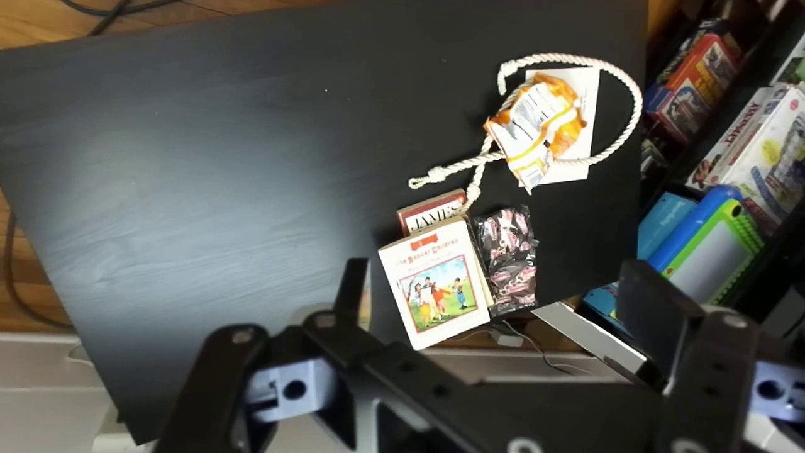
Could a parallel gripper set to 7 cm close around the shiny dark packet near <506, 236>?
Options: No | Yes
No
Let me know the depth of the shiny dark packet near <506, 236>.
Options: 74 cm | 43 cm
74 cm
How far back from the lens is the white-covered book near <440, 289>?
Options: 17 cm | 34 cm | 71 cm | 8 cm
71 cm
